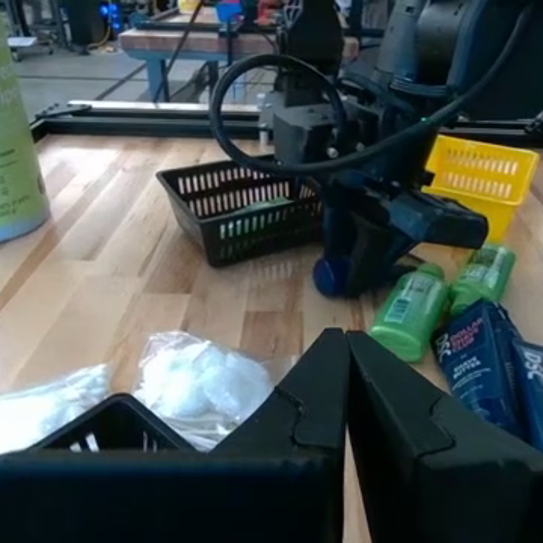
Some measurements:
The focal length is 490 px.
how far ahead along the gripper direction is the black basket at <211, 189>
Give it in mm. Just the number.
372

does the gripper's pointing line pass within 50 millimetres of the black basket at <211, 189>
No

